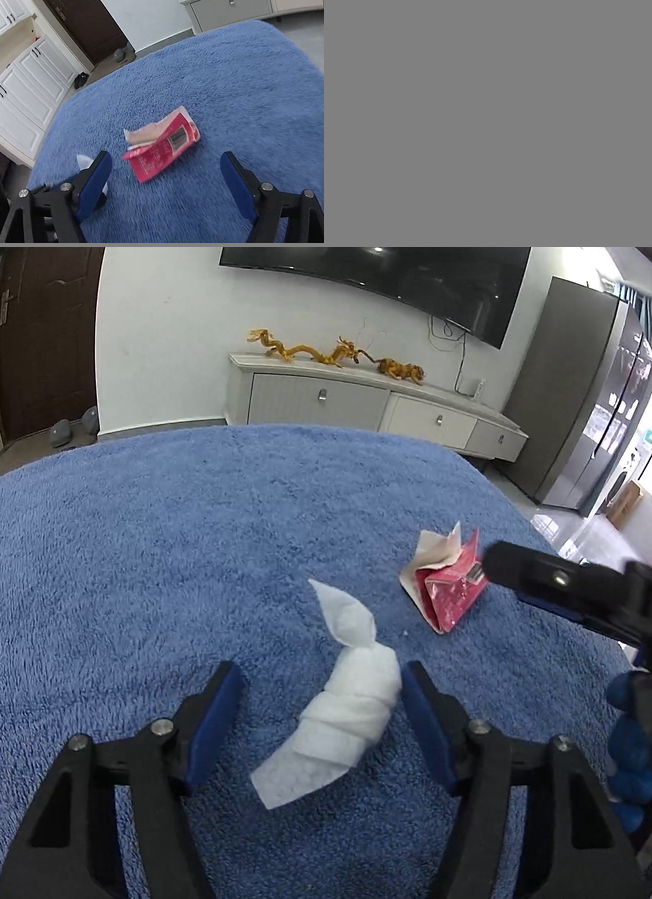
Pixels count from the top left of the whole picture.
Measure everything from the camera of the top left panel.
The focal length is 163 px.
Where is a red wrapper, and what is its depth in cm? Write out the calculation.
Pixel: (163, 146)
Edges: (128, 160), (191, 118)
Size in the image = √((191 - 128)² + (160 - 118)²) = 76 px
Actual size ≈ 7.5 cm
Distance from the camera = focal length · actual size / size in the image = 163 · 7.5 / 76 = 16.1 cm
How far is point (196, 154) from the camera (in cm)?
14.6
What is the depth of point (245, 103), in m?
0.154
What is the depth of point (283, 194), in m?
0.062
